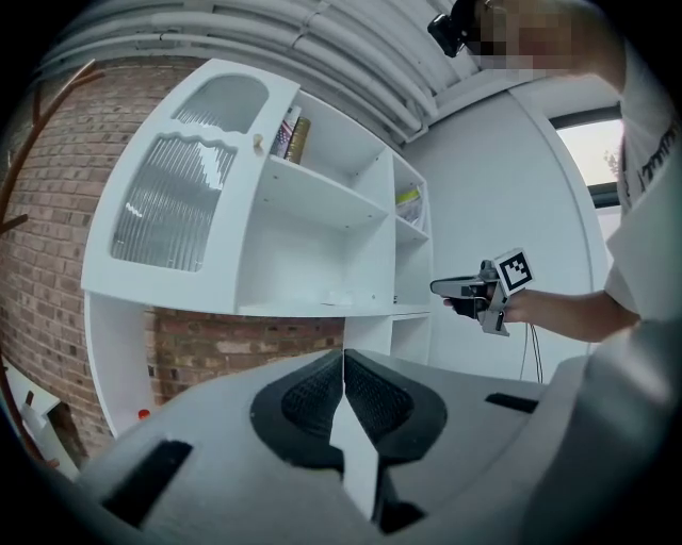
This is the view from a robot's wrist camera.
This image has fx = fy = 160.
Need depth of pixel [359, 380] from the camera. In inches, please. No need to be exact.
around 3 in
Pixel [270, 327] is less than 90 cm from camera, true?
yes
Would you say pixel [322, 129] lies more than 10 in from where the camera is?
yes
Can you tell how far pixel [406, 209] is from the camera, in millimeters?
around 739 mm
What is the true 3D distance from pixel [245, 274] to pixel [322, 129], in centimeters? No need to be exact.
around 58 cm
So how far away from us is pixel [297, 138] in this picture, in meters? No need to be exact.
around 0.36 m
